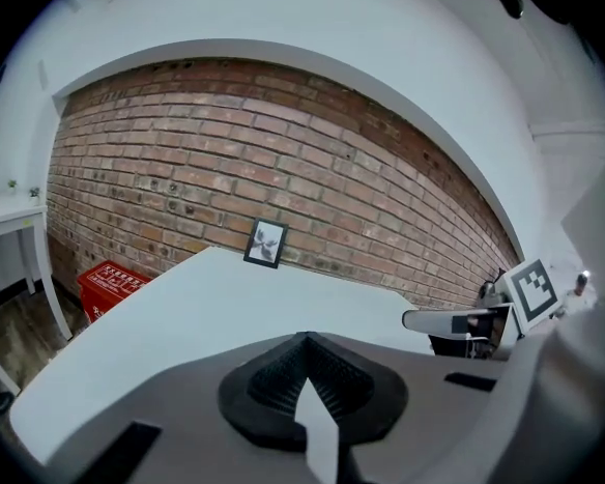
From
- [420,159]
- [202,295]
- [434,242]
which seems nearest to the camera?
[202,295]

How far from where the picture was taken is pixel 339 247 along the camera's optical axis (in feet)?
1.85

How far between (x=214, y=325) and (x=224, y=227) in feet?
1.21

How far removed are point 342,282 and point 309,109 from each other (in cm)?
63.2

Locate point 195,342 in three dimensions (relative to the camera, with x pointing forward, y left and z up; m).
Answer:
(0.157, 0.142, -0.130)

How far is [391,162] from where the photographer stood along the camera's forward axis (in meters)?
0.52

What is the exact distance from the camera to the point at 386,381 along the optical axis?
0.141 feet

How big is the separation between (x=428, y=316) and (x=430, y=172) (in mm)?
710

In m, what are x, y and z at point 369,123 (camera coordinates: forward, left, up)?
(0.484, -0.247, 0.445)

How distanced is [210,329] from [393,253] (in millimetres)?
662

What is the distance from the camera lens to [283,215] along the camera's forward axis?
1.688ft

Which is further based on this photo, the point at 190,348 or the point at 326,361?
the point at 190,348

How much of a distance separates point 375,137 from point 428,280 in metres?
0.71

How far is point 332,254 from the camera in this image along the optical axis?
56.4 centimetres

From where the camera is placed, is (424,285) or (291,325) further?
(424,285)

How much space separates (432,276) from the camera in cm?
66.0

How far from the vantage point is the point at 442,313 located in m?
0.13

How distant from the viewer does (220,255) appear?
17.54 inches

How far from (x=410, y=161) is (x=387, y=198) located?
20.3 cm

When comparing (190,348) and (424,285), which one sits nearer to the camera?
(190,348)

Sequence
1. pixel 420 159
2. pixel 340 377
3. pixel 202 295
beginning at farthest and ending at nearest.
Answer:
pixel 420 159 → pixel 202 295 → pixel 340 377

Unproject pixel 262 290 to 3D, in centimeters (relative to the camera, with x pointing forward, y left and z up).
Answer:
(34.5, 9.3, -11.3)

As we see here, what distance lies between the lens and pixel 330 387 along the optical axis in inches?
2.77
